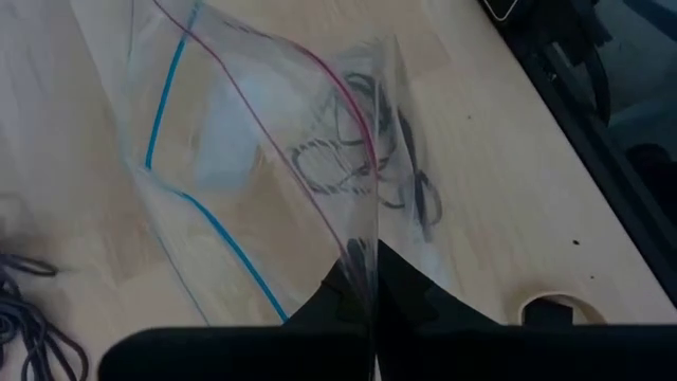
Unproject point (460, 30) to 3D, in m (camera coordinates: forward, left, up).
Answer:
(0.206, -0.072, 0.099)

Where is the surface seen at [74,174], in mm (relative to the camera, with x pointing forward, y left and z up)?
(239, 188, 14)

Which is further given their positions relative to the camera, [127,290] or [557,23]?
[127,290]

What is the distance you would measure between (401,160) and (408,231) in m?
0.041

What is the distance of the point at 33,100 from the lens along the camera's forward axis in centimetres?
25.1

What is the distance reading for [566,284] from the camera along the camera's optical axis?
0.184 meters

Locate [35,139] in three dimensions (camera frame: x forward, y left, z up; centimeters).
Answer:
(24.7, 22.3, 4.0)

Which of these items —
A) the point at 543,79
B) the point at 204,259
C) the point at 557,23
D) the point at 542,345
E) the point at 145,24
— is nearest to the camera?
the point at 542,345

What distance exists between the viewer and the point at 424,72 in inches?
8.15

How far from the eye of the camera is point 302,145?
0.684 ft

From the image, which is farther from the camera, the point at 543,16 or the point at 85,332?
the point at 85,332

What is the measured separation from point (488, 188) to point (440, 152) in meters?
0.034

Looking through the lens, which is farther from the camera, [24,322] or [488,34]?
[24,322]

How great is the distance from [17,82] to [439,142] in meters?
0.310

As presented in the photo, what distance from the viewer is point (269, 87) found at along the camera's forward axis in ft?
0.707

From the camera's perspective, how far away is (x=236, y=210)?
0.713 ft

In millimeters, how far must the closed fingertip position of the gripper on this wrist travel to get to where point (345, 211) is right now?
95

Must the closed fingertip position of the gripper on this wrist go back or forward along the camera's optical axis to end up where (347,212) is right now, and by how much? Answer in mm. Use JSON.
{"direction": "forward", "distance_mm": 94}

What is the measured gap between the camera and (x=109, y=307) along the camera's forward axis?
0.225 meters

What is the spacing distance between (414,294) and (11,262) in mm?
304

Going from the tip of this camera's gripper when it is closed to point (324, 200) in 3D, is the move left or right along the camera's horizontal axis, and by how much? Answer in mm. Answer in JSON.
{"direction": "left", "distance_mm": 20}

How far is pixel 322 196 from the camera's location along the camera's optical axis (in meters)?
0.205

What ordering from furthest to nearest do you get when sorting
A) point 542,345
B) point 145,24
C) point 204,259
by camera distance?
1. point 145,24
2. point 204,259
3. point 542,345

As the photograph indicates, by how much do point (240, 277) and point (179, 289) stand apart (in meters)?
0.043

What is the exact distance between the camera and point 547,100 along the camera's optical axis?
7.67 inches

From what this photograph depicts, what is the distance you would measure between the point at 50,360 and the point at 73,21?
0.241 meters

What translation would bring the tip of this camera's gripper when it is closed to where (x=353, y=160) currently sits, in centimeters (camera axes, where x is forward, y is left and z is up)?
(9.3, 0.3, 3.9)
